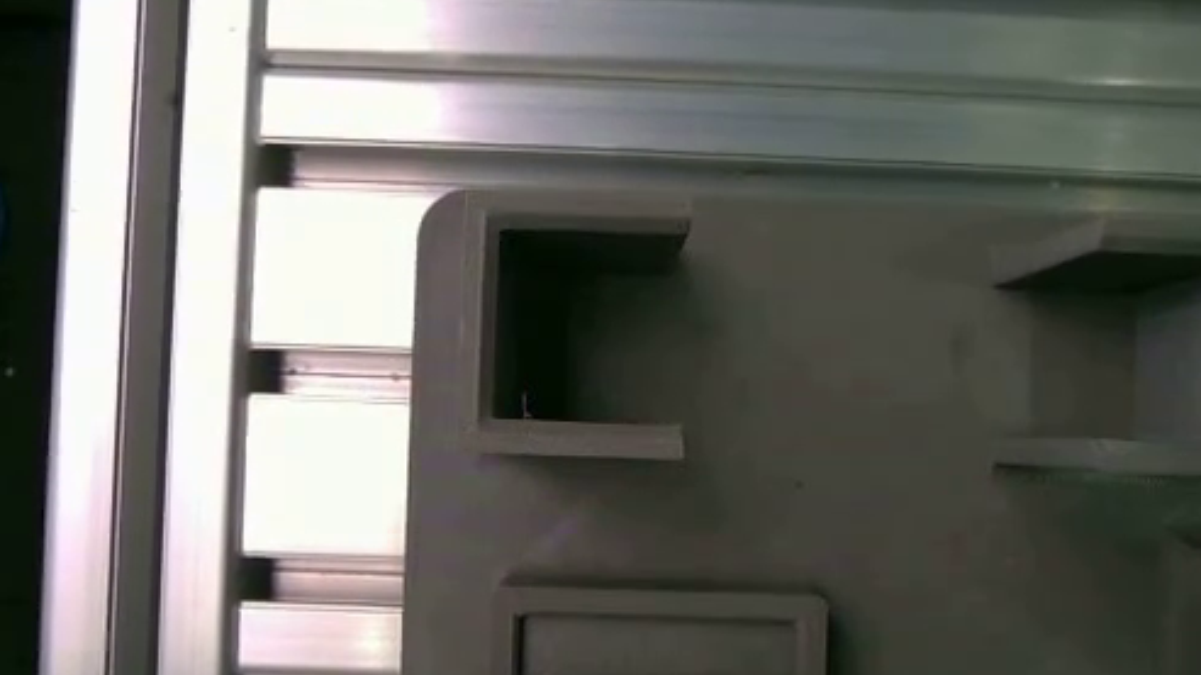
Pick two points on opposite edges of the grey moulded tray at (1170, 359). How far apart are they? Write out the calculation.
True span: about 3.8 cm
Edge pixels: (1153, 222), (1153, 473)
Apparent span = 473 - 222 = 251 px
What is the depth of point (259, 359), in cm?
18.7
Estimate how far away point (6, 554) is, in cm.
101.6
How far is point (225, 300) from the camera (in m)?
0.185
